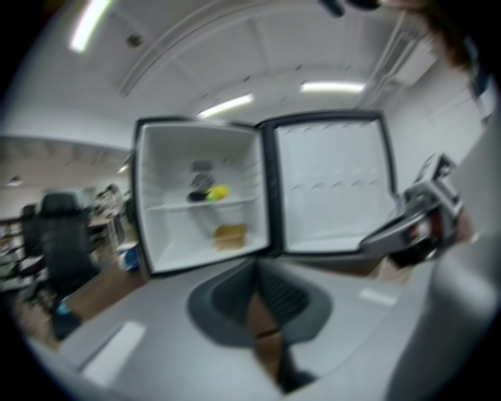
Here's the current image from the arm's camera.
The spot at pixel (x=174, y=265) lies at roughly 288 mm from the camera.
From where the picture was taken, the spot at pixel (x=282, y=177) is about 348 mm away.
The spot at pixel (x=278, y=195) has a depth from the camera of 360 mm.
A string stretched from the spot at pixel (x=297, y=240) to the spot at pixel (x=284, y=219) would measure 83 mm.
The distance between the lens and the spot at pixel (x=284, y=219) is 361 mm.
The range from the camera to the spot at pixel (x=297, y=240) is 355 mm.
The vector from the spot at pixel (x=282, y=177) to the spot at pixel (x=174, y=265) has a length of 424 mm.
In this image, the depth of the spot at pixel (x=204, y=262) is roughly 323 mm.
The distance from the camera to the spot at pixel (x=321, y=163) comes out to 320 mm.
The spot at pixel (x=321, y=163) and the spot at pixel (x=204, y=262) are 464 mm apart.
